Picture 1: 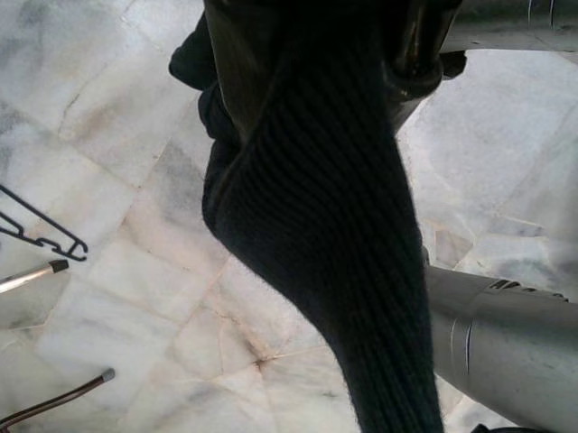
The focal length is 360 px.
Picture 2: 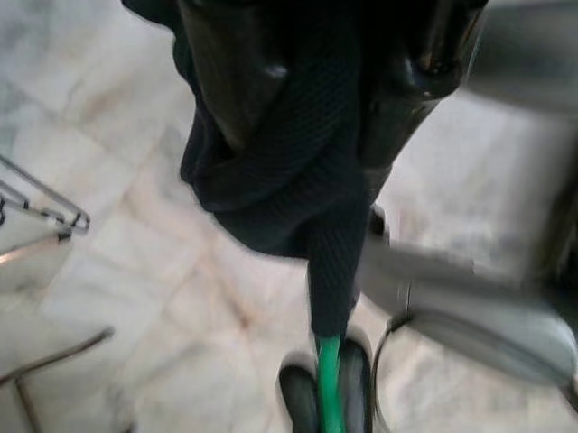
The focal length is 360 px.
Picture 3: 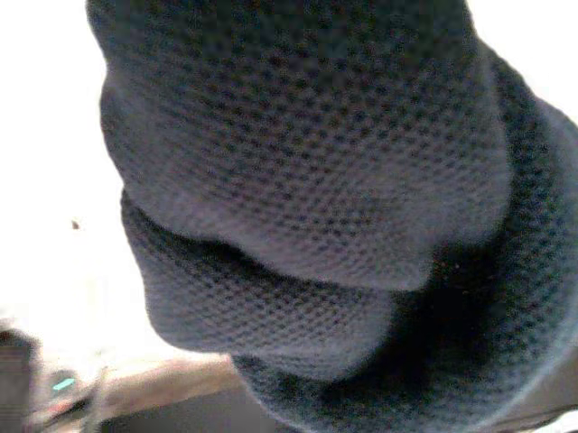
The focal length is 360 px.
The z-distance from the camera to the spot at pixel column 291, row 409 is 3 inches.
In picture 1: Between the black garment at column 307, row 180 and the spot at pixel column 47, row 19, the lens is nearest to the black garment at column 307, row 180.
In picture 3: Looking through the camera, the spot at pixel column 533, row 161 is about 2 inches away.
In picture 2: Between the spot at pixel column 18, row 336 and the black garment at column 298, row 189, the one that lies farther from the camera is the spot at pixel column 18, row 336.
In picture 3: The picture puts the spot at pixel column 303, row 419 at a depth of 3 inches.
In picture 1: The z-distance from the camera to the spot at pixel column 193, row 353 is 36 inches.
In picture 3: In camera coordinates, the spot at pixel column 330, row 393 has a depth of 3 inches.
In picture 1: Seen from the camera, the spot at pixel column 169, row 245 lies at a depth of 32 inches.
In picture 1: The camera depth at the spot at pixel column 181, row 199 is 31 inches.
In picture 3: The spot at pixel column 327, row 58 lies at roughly 2 inches from the camera.
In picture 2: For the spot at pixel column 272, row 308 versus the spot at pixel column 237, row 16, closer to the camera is the spot at pixel column 237, row 16.
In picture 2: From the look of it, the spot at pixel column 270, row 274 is 39 inches from the camera.
